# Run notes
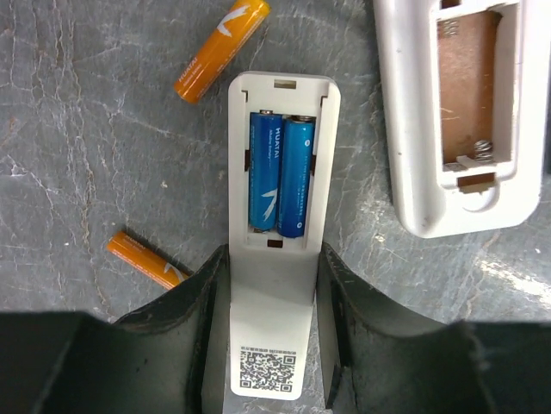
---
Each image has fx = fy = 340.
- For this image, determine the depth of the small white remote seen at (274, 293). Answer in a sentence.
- In camera coordinates, the small white remote seen at (274, 293) has a depth of 13.5 cm.
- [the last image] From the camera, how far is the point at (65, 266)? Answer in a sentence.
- The distance between the lens and the point at (65, 266) is 16.8 cm.
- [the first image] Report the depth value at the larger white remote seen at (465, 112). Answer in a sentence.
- The larger white remote seen at (465, 112) lies at roughly 11.2 cm from the camera.
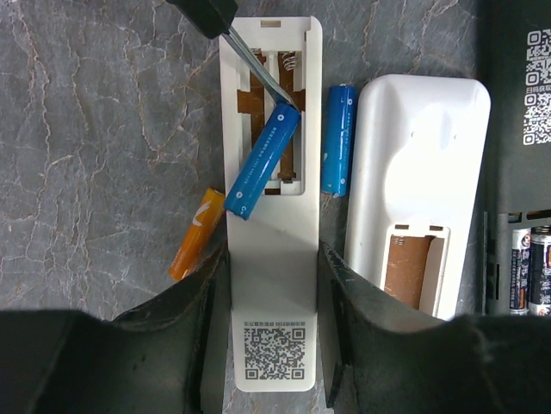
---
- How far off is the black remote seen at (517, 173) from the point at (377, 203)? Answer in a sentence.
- The Euclidean distance from the point at (377, 203) to the black remote seen at (517, 173) measures 5.9 cm.
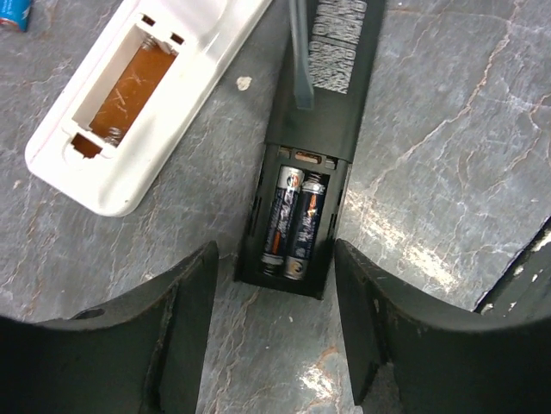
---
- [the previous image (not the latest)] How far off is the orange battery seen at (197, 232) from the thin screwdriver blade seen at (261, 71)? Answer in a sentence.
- Between the thin screwdriver blade seen at (261, 71) and the orange battery seen at (197, 232), the distance is 6.9 cm.
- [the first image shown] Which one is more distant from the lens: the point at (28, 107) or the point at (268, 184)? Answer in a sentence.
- Of the point at (28, 107) and the point at (268, 184), the more distant from the viewpoint is the point at (28, 107).
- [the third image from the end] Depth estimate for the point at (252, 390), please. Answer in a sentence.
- The point at (252, 390) is at a depth of 15.9 cm.
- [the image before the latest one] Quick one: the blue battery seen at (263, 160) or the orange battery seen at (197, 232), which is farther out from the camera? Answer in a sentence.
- Of the orange battery seen at (197, 232) and the blue battery seen at (263, 160), the more remote from the camera is the orange battery.
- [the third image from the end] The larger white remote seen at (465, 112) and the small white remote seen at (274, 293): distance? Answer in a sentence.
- The small white remote seen at (274, 293) lies at a distance from the larger white remote seen at (465, 112) of about 9.5 cm.
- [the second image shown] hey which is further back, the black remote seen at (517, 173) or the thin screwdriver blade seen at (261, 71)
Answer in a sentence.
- Measured from the camera, the farther of the black remote seen at (517, 173) and the thin screwdriver blade seen at (261, 71) is the black remote.
